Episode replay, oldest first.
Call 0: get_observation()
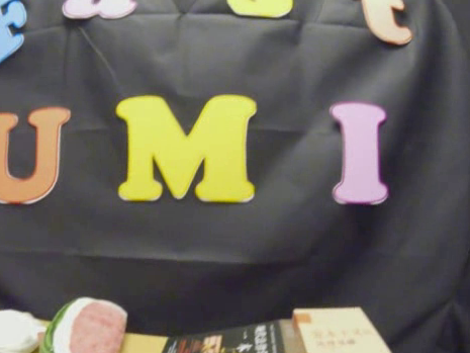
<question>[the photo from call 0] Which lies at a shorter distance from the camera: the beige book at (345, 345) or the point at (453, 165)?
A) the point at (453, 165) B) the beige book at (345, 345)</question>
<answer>B) the beige book at (345, 345)</answer>
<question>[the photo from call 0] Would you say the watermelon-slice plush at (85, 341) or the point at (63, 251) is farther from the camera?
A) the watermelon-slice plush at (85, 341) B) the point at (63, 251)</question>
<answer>B) the point at (63, 251)</answer>
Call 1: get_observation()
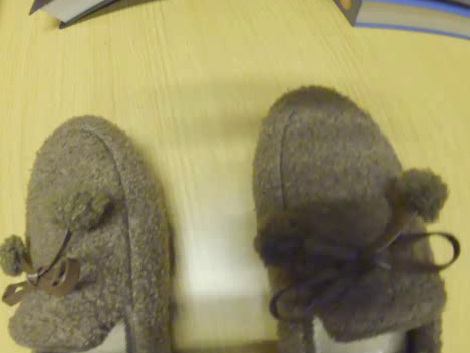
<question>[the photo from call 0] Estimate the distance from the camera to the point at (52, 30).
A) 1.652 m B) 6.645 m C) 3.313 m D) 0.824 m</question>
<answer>D) 0.824 m</answer>
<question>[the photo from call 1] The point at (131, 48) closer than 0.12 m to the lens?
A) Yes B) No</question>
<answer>B) No</answer>
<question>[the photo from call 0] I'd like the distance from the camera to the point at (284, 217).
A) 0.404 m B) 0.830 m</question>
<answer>B) 0.830 m</answer>
